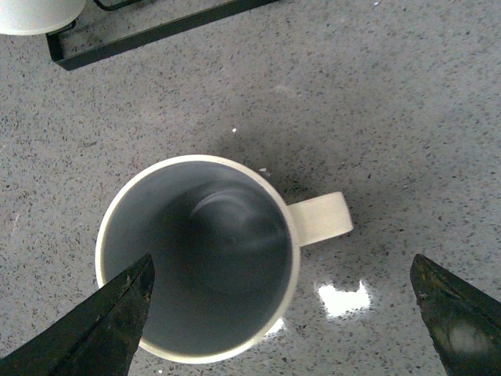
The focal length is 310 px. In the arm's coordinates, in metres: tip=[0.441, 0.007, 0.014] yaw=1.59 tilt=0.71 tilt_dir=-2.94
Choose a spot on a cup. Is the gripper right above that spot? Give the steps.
Cup: at (221, 235)
Going straight down, the gripper lands at: (280, 258)
Offset right in the image ~ -0.045 m
Offset up in the image ~ 0.011 m
Image right, in the arm's axes = (cos(yaw), sin(yaw)) = (cos(1.59), sin(1.59)) = (-0.019, 1.000)
Image up, in the arm's axes = (-sin(yaw), cos(yaw)) = (-1.000, -0.019)
Move = offset right * image right + offset up * image up = -0.045 * (-0.019, 1.000) + 0.011 * (-1.000, -0.019) = (-0.010, -0.045) m
New position = tip + move = (0.441, 0.007) + (-0.010, -0.045) = (0.431, -0.038) m
Distance to move = sqrt((-0.010)**2 + (-0.045)**2) = 0.046 m
Lined up (within 0.02 m)? 0.046 >= 0.02, so no
